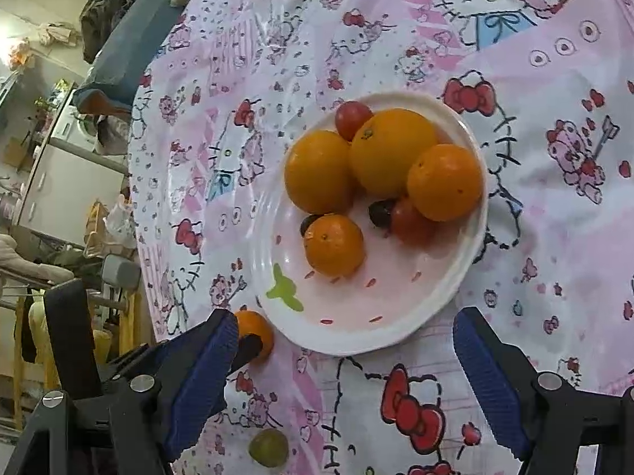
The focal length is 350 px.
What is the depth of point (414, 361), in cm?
19.4
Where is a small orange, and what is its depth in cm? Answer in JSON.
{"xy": [444, 183], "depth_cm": 17.2}
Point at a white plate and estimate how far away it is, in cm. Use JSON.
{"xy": [401, 286], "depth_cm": 22.1}
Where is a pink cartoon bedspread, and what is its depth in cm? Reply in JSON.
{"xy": [606, 14], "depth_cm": 14.8}
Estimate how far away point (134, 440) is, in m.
0.051
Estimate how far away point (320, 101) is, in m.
0.307
